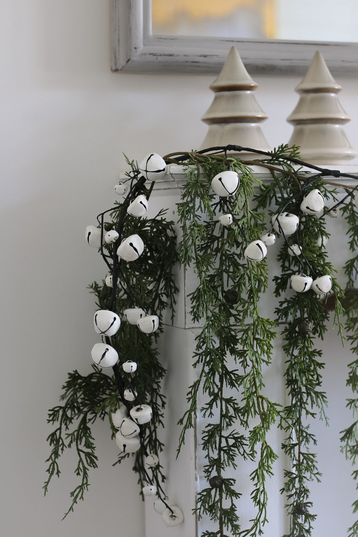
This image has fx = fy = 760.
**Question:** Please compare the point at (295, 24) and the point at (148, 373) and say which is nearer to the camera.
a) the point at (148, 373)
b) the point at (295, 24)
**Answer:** a

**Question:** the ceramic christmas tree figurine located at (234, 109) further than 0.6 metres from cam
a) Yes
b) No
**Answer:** a

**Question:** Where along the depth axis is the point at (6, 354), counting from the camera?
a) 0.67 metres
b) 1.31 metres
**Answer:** b

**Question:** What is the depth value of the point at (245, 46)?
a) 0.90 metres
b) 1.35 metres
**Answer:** b

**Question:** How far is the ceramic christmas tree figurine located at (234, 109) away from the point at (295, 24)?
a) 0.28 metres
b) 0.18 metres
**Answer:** a

